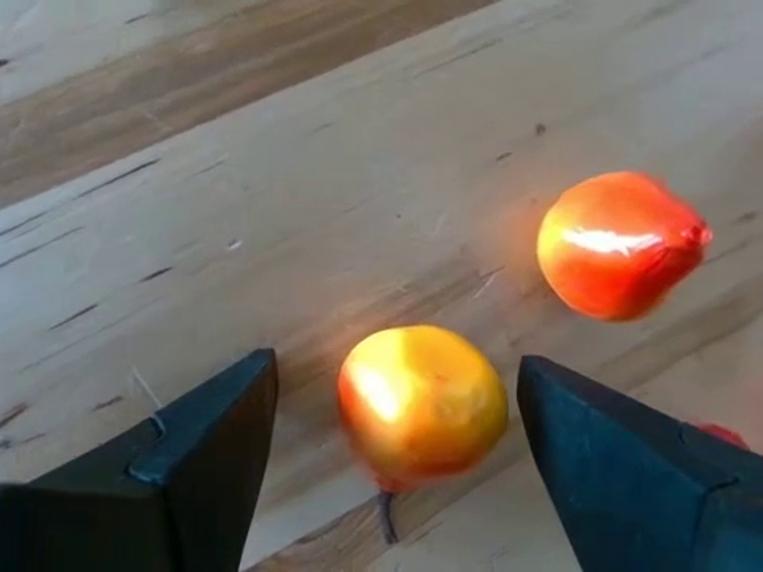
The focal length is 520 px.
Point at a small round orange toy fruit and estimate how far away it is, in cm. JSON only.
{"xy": [623, 239], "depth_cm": 8.7}
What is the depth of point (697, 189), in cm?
10.7
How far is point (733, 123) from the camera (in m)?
0.108
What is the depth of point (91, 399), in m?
0.092
